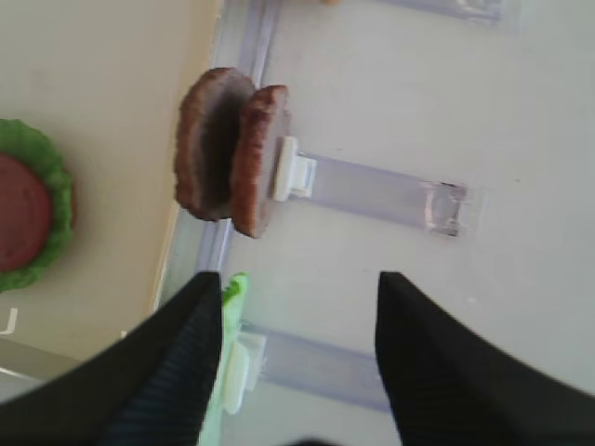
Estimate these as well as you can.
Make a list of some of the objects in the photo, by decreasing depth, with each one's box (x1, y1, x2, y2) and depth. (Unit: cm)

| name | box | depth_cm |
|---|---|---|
| beige tray | [0, 0, 219, 369] | 33.0 |
| green lettuce leaf | [0, 120, 73, 293] | 30.9 |
| brown meat patty | [0, 153, 52, 272] | 29.9 |
| brown meat patty | [175, 68, 255, 221] | 23.9 |
| brown meat patty | [231, 85, 290, 238] | 22.5 |

